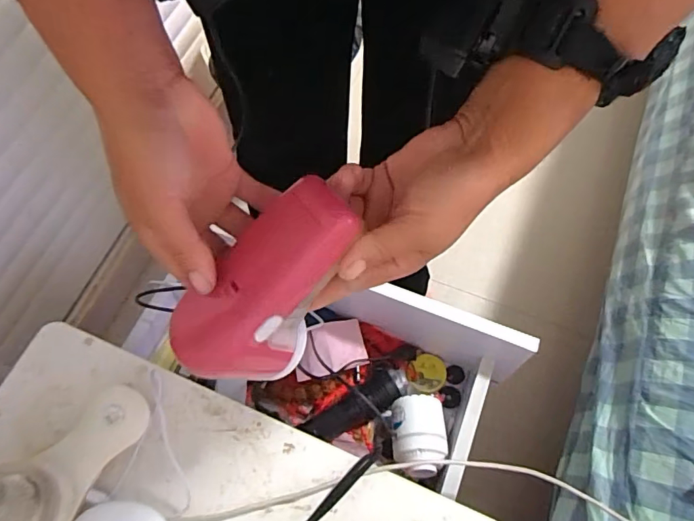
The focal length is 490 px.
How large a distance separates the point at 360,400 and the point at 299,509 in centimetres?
17.4

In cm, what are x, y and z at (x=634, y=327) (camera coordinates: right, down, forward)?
(32.0, 7.5, 54.7)

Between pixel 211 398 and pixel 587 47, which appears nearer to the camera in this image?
pixel 587 47

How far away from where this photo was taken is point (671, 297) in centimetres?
52.9

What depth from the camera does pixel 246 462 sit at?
0.42 meters

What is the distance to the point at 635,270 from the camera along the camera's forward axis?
598 millimetres

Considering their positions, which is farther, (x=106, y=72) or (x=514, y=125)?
(x=514, y=125)

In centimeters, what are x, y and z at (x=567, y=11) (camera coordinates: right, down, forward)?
(11.0, -12.4, 25.8)

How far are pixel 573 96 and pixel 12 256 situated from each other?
2.446 ft

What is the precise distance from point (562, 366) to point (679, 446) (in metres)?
0.49

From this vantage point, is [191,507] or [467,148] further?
[191,507]

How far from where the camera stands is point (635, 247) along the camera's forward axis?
24.66 inches

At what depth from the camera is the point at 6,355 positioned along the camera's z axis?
0.74 m

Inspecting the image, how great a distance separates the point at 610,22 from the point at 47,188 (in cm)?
72.9

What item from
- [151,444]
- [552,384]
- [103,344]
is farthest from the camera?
[552,384]

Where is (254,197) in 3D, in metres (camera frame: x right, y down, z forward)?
(-0.060, -0.040, 0.322)

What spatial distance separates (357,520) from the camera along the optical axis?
1.323 feet

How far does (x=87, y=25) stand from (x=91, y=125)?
22.57 inches

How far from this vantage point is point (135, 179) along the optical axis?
0.813 feet

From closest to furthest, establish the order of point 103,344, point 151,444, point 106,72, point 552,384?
point 106,72, point 151,444, point 103,344, point 552,384

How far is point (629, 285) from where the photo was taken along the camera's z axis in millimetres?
592

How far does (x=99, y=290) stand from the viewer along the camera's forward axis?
904 mm

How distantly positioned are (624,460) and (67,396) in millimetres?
525
